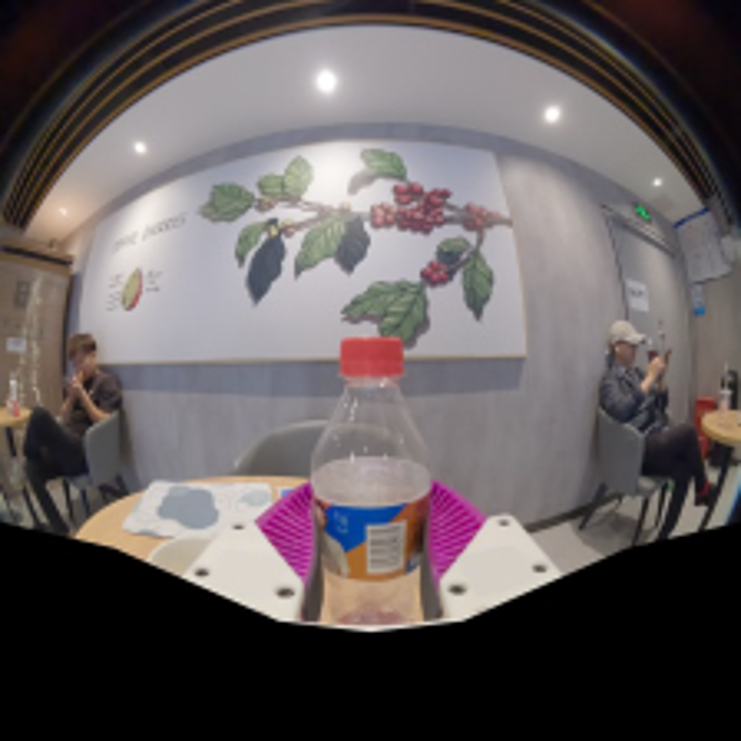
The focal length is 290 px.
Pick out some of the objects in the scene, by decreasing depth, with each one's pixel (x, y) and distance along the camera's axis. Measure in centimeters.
1. coffee plant wall picture: [282, 256], 126.4 cm
2. gray chair: [286, 451], 107.5 cm

